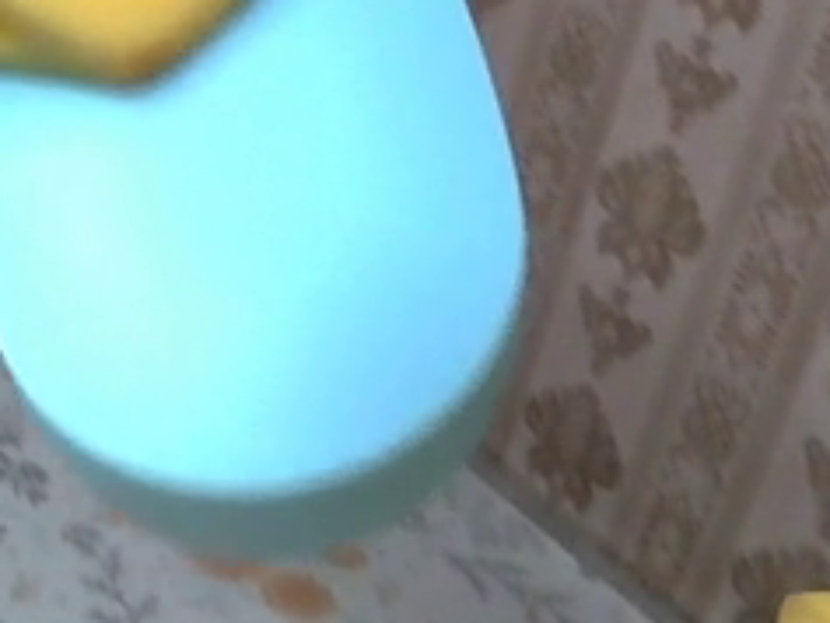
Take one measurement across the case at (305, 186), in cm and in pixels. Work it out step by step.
Real size ≈ 4.3 cm
Edges: (49, 431), (474, 25)
Size in pixels = sqrt((474 - 49)^2 + (431 - 25)^2) = 588 px
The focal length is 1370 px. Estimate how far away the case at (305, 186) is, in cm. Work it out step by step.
Depth = focal length * real size / size in pixels = 1370 * 4.3 / 588 = 10.0 cm
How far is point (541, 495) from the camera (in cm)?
74.0
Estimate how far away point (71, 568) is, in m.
0.587
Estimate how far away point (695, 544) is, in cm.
66.8
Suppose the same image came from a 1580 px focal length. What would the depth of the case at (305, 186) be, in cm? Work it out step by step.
Depth = focal length * real size / size in pixels = 1580 * 4.3 / 588 = 11.6 cm
